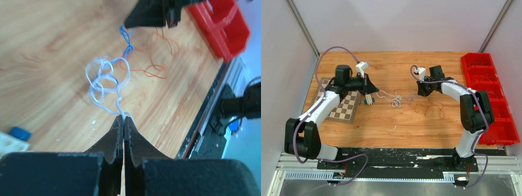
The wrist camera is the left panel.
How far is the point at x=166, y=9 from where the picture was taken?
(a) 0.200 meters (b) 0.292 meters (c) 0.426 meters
b
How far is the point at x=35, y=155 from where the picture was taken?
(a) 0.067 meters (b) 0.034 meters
b
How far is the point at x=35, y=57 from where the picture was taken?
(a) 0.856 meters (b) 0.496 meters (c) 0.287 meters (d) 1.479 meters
c
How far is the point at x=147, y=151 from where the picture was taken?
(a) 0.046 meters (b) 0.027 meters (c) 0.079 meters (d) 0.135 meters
c
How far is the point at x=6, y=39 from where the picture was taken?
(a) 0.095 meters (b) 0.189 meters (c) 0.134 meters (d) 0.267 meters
d
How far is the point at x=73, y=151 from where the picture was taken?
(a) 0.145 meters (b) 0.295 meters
b
